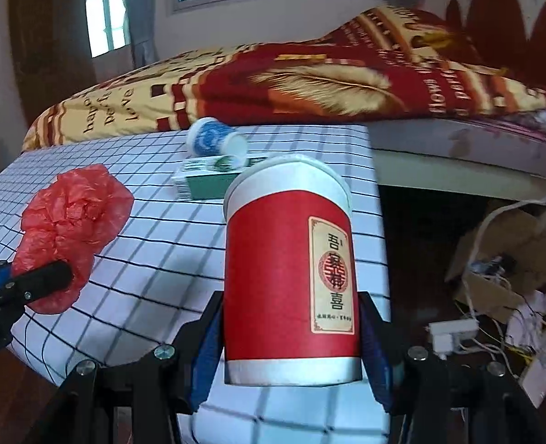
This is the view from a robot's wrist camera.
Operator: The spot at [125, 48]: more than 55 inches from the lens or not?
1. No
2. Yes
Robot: 2
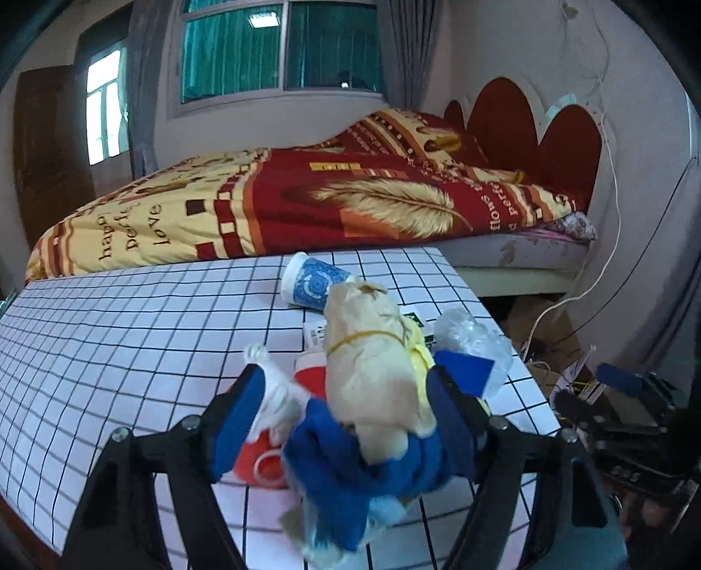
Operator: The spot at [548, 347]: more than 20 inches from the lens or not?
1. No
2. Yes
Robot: 2
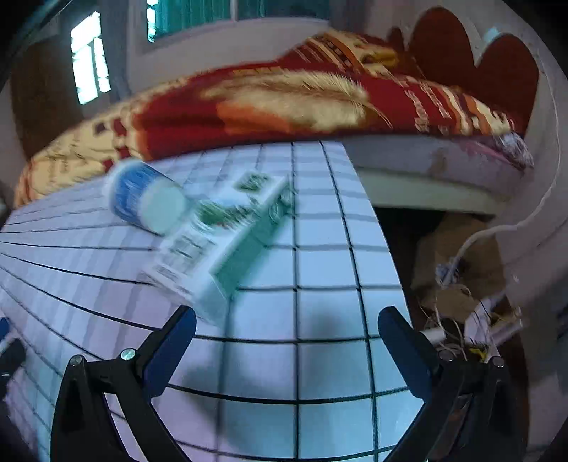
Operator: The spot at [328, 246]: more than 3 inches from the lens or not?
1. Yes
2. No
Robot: 1
